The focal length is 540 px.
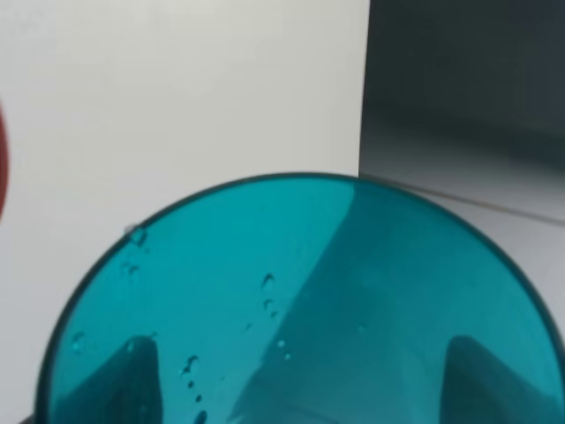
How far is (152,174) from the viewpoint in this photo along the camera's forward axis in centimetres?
29.9

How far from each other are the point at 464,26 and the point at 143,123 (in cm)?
63.2

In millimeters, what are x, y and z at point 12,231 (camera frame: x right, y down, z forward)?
(-116, 8, 232)

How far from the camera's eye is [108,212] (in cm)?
27.8

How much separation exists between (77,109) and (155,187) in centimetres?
7.3

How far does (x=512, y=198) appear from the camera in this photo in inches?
31.28

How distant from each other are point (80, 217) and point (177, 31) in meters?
0.11

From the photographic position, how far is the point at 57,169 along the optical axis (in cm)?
24.3

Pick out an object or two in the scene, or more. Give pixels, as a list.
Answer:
- teal cup [300, 308]

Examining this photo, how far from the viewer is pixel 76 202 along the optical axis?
0.847 feet

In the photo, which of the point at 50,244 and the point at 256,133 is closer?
the point at 50,244

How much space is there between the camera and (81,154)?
252 millimetres

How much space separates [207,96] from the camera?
1.057ft

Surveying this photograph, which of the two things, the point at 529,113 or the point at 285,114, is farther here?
the point at 529,113

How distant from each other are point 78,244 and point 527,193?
69.2cm

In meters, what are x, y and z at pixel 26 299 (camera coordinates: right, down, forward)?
(-0.118, 0.040, 0.248)

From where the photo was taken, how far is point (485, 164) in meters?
0.80

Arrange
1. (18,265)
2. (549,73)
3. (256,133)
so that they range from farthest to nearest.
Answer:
(549,73) > (256,133) > (18,265)
